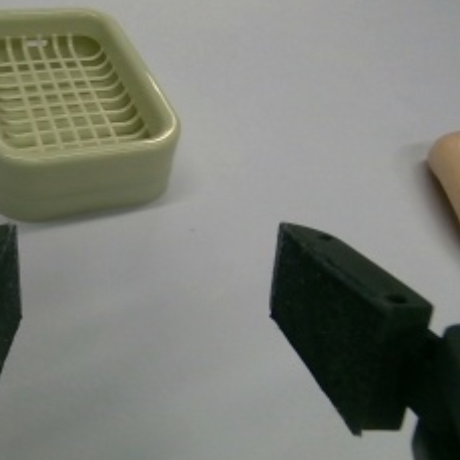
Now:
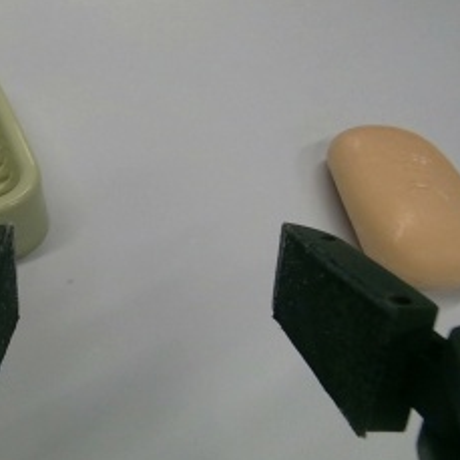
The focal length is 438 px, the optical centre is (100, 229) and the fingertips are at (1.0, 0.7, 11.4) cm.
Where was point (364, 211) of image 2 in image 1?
out of view
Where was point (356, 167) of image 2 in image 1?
out of view
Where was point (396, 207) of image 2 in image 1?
out of view
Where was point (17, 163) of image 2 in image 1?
[154, 115]
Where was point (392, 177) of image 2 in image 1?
out of view
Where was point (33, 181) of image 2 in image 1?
[172, 131]
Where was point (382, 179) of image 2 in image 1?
out of view
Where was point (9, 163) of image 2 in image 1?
[144, 115]
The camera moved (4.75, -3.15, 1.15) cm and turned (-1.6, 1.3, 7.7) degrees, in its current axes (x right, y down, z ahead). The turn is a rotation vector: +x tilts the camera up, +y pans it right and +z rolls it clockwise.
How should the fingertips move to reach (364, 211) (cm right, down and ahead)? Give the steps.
Same point in image 1: out of view, so can't triangulate
Depth by eye ~ 18.9 cm
Right of the camera = (x - centre x) * depth / focal length = (364 - 100) * 18.9 / 438 = 11.4 cm
Down from the camera = (y - centre y) * depth / focal length = (211 - 229) * 18.9 / 438 = -0.8 cm
Offset = (right, down, depth) - fingertips = (11.4, -0.8, 18.9) - (1.0, 0.7, 11.4) = (10.4, -1.5, 7.5) cm
Between the fingers? no
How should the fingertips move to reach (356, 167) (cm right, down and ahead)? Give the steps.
Same point in image 1: out of view, so can't triangulate
Depth by eye ~ 20.1 cm
Right of the camera ~ 11.9 cm
Down from the camera ~ -2.9 cm
Offset = (right, down, depth) - fingertips = (11.9, -2.9, 20.1) - (1.0, 0.7, 11.4) = (10.9, -3.6, 8.7) cm
Between the fingers? no
